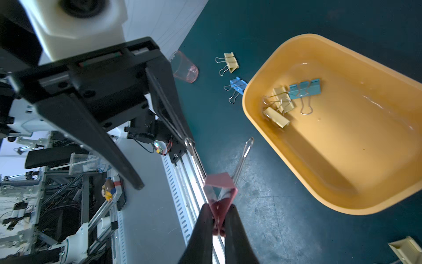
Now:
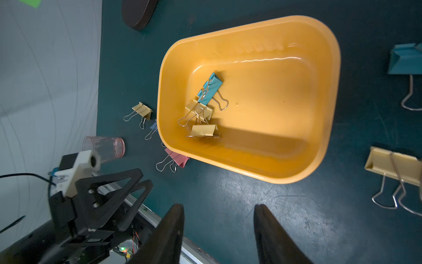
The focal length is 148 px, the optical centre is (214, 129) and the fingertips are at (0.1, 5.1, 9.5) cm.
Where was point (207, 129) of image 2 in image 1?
[280, 119]
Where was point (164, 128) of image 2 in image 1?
[248, 94]
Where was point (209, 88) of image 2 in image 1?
[305, 89]
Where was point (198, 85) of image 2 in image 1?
[296, 78]
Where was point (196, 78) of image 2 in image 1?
[298, 71]
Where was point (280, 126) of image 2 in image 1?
[343, 164]
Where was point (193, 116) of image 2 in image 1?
[276, 101]
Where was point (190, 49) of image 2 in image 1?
[314, 45]
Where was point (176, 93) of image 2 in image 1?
[274, 73]
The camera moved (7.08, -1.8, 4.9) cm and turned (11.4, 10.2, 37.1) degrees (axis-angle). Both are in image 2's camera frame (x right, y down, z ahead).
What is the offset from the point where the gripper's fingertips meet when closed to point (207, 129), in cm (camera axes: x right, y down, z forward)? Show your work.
Same point in image 1: (280, 119)
Lens distortion: small
Corrected for the turn = (280, 119) rotated by (-11.4, -10.2, -37.1) degrees = (242, 119)
Disparity in x = 242 − 207 = 35 px
Pixels from centre = 242 − 214 = 28 px
Depth = (focal length × move right − pixels from centre × move ahead) ÷ disparity = (148 × 7.08 − 28 × 4.9) ÷ 35 = (1047.84 − 137.2) ÷ 35 = 910.64 ÷ 35 = 26.0 cm
Right of the camera = (x − centre x) × depth ÷ focal length = (207 − 214) × 26.0 ÷ 148 = -1.2 cm
Down from the camera = (y − centre y) × depth ÷ focal length = (129 − 129) × 26.0 ÷ 148 = 0.0 cm
From the fingertips = (right, down, depth) − fingertips = (-1.2, 0.0, 26.0) − (0.1, 5.1, 9.5) = (-1.3, -5.1, 16.5) cm
Between the fingers? no
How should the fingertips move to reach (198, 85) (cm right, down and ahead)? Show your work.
Same point in image 1: (296, 78)
Lens distortion: small, but non-square pixels can throw off triangulation
Depth ≈ 29.0 cm
Right of the camera ≈ -3.1 cm
Down from the camera ≈ -7.9 cm
From the fingertips = (right, down, depth) − fingertips = (-3.1, -7.9, 29.0) − (0.1, 5.1, 9.5) = (-3.2, -13.0, 19.5) cm
Between the fingers? no
